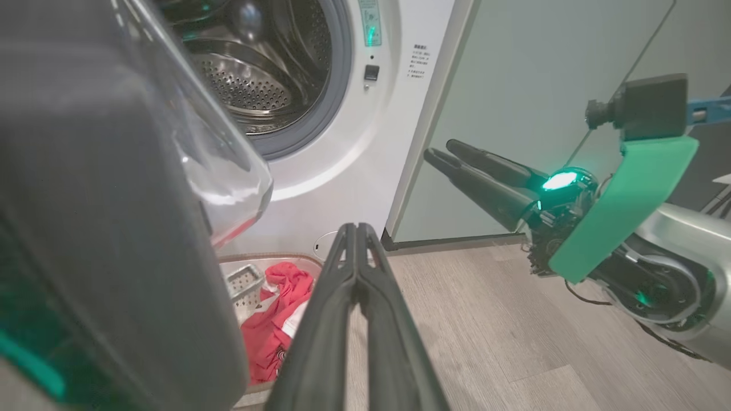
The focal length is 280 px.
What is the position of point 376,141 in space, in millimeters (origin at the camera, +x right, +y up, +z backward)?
(23, 102, -507)

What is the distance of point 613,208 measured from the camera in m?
0.131

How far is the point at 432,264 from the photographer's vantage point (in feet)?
2.675

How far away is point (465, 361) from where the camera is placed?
2.012 feet

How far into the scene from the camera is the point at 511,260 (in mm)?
890

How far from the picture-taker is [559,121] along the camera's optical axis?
0.594 metres

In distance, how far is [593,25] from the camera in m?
0.460

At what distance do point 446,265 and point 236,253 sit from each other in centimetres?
56.7

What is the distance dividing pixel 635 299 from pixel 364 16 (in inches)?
16.55

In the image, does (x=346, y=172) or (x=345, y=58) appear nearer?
(x=345, y=58)

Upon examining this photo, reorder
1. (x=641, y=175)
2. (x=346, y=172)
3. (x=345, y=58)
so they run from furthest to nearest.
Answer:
(x=346, y=172) > (x=345, y=58) > (x=641, y=175)

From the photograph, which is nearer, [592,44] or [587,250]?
[587,250]

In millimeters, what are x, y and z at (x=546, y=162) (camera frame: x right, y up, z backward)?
(443, 87, -675)

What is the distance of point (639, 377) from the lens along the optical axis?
0.637 meters

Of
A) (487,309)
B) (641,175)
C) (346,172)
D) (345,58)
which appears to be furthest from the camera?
(487,309)

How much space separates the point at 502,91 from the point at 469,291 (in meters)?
0.518

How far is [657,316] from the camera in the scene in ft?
0.492

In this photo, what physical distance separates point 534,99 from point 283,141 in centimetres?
48.0

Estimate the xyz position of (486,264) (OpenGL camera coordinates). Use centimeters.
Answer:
(37.5, -20.2, -85.5)

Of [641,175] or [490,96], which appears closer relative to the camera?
[641,175]

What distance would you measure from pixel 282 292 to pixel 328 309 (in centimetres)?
45.2

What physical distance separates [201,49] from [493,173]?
0.792m

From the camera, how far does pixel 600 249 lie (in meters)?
0.139
